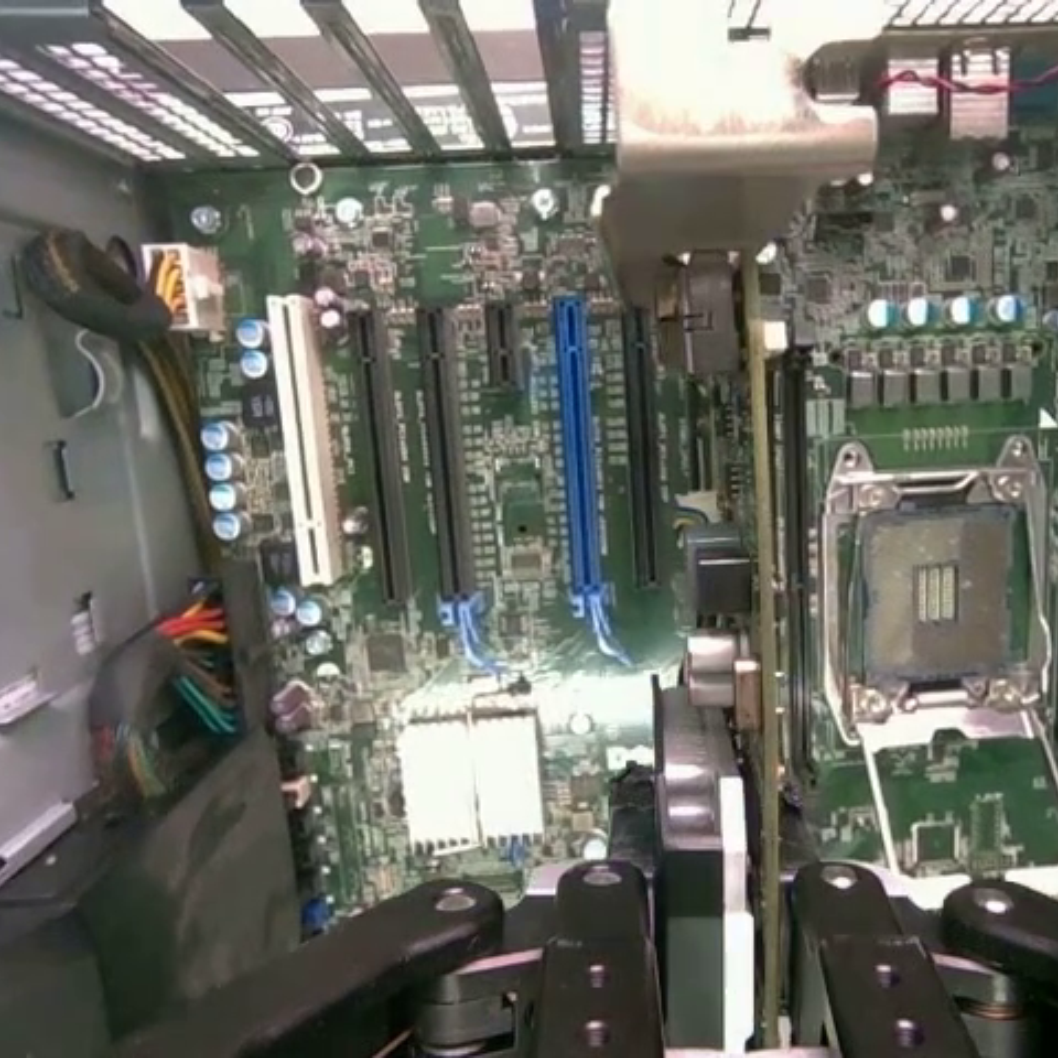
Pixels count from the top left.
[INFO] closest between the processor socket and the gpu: The gpu.
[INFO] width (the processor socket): 0.075m.
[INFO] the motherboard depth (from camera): 0.256m.
